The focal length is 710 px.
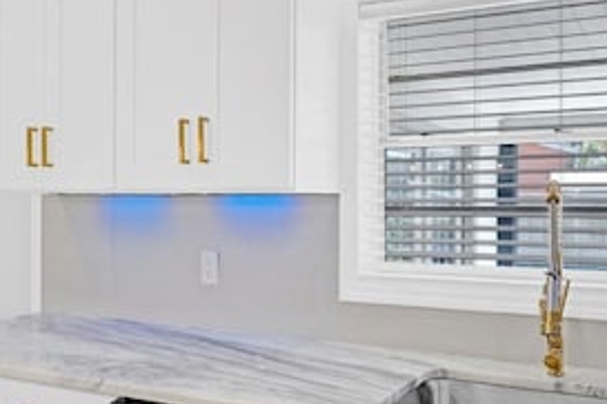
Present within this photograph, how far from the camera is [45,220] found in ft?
10.3

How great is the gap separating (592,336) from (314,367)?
82 centimetres

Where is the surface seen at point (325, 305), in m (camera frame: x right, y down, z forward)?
(0.08, 0.36, 2.45)

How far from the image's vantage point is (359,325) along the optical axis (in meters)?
2.38

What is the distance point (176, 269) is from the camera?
2782 millimetres

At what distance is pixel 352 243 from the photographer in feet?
7.89

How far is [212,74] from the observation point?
2281 millimetres

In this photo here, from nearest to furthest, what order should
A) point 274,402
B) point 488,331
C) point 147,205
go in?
1. point 274,402
2. point 488,331
3. point 147,205

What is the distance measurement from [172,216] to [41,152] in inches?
19.9

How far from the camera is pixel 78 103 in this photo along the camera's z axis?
2570 millimetres

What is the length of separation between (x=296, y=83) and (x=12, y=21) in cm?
123

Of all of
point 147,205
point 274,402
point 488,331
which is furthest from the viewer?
point 147,205

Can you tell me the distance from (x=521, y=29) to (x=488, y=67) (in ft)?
0.52

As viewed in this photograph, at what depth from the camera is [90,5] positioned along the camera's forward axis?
2541 millimetres

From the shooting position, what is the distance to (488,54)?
2.30 m

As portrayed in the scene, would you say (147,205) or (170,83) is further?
(147,205)

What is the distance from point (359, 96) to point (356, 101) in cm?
2

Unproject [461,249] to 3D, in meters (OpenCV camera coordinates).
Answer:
(0.53, 0.16, 2.34)

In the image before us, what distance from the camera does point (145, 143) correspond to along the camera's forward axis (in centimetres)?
242

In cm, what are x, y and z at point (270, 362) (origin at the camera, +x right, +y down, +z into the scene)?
(-9, 48, 215)

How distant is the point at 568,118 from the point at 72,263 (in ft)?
6.73

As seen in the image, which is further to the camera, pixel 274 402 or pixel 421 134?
pixel 421 134
